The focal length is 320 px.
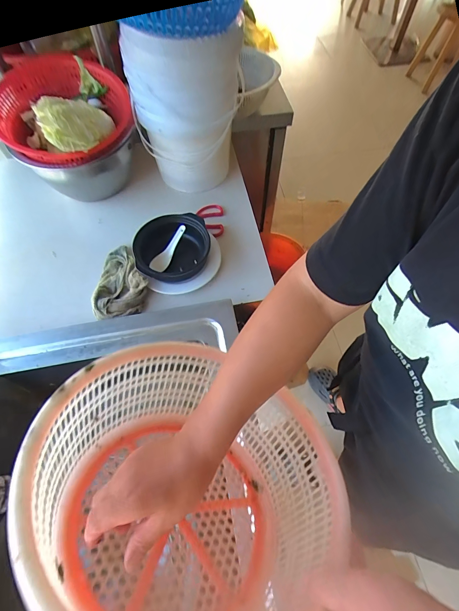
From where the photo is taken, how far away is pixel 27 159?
2.239 feet

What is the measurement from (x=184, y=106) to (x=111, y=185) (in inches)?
11.33

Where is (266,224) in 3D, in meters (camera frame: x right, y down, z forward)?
(0.154, -0.337, 1.329)

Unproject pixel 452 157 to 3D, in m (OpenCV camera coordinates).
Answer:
(0.153, -0.102, 0.219)

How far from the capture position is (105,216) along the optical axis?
2.611 ft

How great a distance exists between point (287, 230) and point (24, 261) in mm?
1278

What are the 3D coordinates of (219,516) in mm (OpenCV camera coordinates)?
(-12, 258, 389)

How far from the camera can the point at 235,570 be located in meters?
0.352

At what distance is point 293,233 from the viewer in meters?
1.705

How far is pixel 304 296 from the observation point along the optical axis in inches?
13.39

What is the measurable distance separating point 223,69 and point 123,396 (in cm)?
60.9

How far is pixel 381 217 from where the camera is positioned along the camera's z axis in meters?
0.279

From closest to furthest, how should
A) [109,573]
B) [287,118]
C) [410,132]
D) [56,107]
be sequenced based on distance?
[410,132], [109,573], [56,107], [287,118]

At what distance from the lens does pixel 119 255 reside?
2.350ft

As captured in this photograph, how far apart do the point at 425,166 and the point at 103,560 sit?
46.2 cm

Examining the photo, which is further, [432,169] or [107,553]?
[107,553]

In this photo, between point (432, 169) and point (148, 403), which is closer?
point (432, 169)

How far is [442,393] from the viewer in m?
0.272

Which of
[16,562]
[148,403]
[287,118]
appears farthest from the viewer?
[287,118]

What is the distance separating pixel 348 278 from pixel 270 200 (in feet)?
3.271

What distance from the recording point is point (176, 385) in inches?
17.82

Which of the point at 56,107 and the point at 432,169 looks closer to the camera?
the point at 432,169

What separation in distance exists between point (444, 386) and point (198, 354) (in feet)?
0.925
